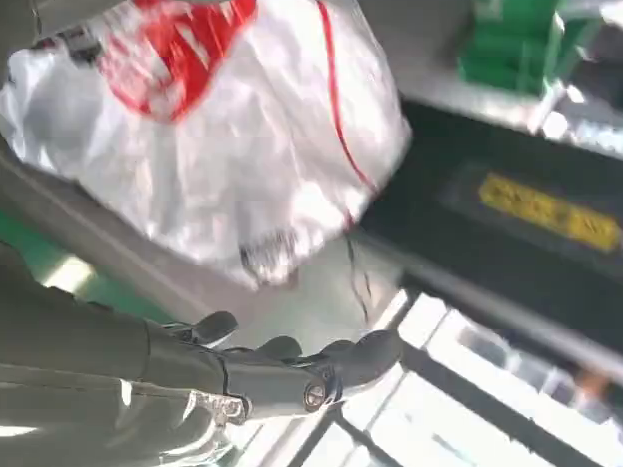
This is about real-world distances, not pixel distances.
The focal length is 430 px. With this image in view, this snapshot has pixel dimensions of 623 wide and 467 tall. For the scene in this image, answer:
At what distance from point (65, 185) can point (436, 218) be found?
194 millimetres

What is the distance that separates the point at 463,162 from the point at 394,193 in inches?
1.72

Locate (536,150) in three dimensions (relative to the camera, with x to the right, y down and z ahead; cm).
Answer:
(12.4, -4.6, 24.5)

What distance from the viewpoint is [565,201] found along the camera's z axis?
22.9cm

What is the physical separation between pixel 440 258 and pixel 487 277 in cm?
2.7

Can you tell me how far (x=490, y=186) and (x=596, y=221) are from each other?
5.3 cm

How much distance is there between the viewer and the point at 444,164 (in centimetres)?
26.6

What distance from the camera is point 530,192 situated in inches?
9.37

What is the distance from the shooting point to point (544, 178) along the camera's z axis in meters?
0.237

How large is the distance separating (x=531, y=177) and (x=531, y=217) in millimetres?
23

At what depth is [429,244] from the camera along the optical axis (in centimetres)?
25.4

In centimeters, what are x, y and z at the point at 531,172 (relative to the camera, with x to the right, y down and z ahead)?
(11.9, -3.3, 24.1)

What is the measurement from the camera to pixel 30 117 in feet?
0.490

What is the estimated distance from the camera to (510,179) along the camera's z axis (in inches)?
9.65

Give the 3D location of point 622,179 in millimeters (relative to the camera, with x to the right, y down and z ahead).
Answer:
(156, -27, 224)

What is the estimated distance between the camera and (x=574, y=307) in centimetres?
21.3

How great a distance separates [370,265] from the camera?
465 mm

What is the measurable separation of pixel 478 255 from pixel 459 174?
0.167 feet
